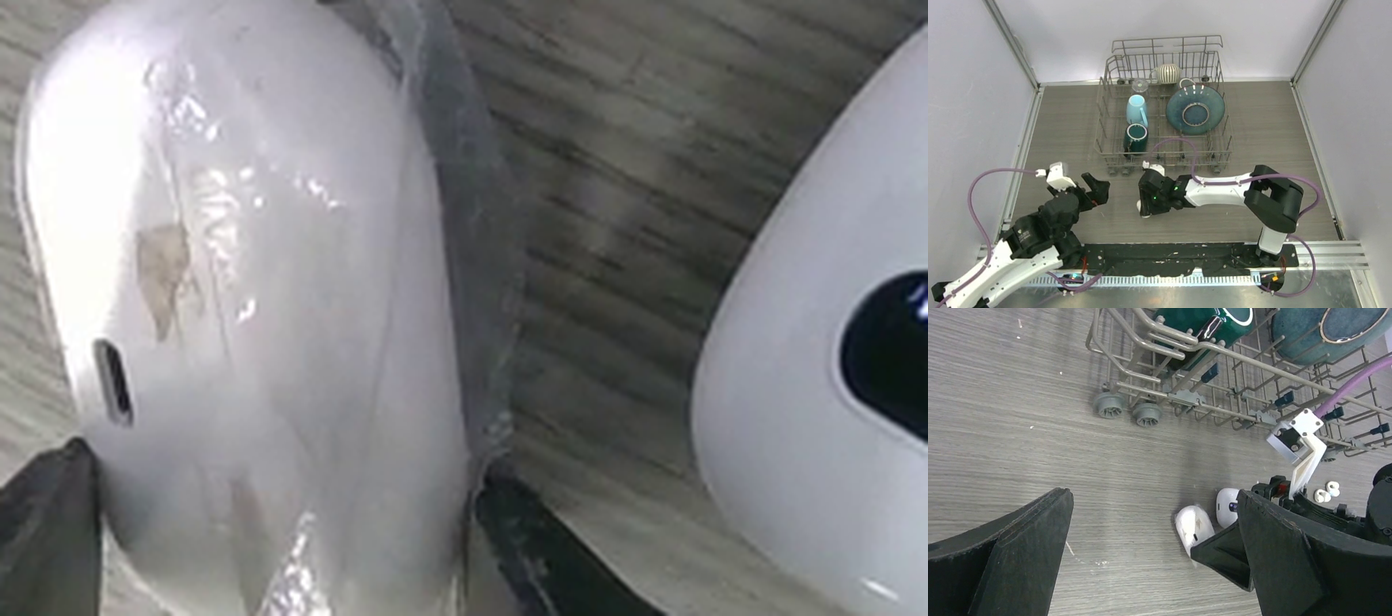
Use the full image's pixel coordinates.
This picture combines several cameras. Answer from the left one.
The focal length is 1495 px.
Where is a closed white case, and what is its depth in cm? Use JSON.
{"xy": [245, 301], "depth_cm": 12.4}
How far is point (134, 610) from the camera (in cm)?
18.0
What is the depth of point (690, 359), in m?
0.14
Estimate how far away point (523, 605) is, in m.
0.10
